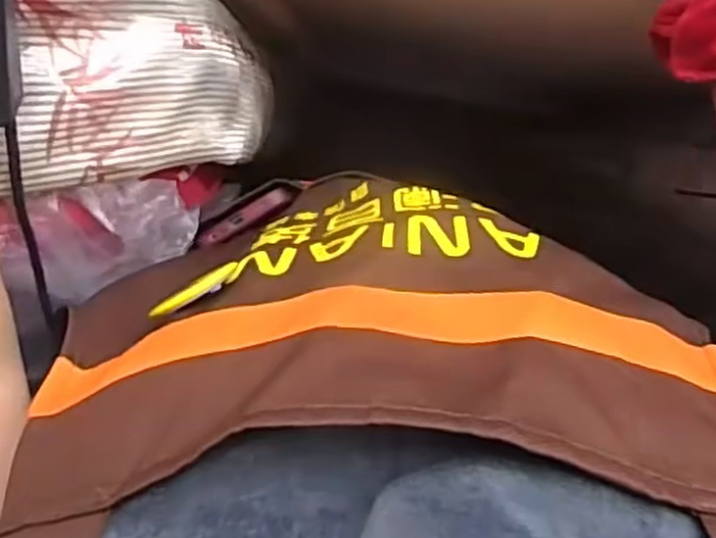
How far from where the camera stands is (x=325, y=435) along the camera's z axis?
9.24 inches

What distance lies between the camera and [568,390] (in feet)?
0.79

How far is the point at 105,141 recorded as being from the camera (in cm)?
41.6

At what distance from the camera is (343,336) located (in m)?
0.26

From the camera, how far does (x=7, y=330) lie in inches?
14.24

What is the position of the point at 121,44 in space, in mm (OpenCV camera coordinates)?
(-128, -125, 412)

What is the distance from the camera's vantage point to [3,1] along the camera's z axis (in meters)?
0.30

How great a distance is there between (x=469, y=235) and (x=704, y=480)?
0.16 metres

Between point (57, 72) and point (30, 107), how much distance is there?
0.02 meters

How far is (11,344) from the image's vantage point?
1.194ft

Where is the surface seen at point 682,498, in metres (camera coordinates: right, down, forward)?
(0.095, 0.065, 0.217)

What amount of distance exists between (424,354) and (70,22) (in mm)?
266

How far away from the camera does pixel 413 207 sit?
0.39 meters

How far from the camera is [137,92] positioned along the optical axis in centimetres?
42.3

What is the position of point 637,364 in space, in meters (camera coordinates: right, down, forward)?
(0.101, 0.033, 0.266)

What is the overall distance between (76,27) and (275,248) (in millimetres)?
155
